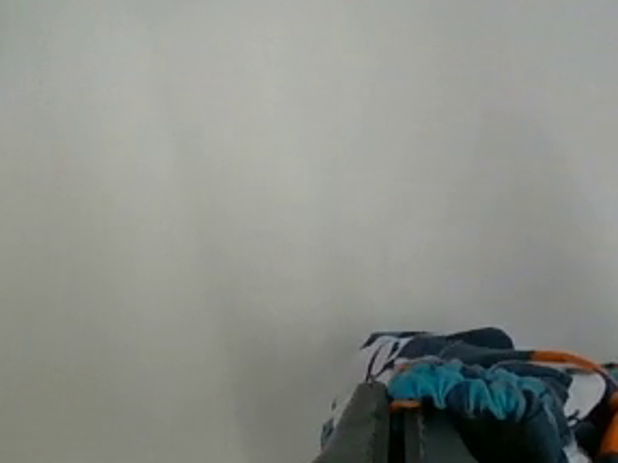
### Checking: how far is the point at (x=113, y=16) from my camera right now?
That's 410 millimetres.

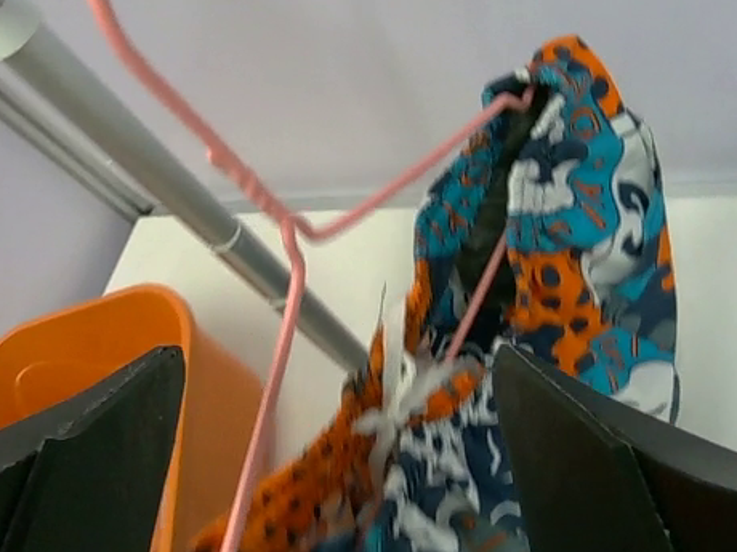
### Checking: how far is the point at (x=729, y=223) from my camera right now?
That's 542 millimetres.

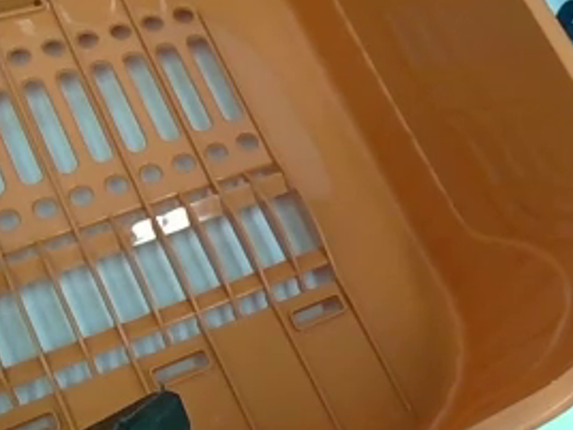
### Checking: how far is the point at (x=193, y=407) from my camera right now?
That's 359 millimetres.

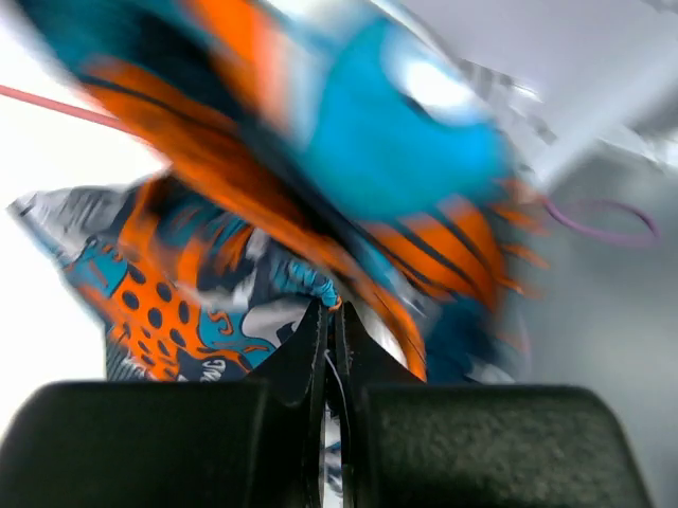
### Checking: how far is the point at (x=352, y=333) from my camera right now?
That's 108 millimetres.

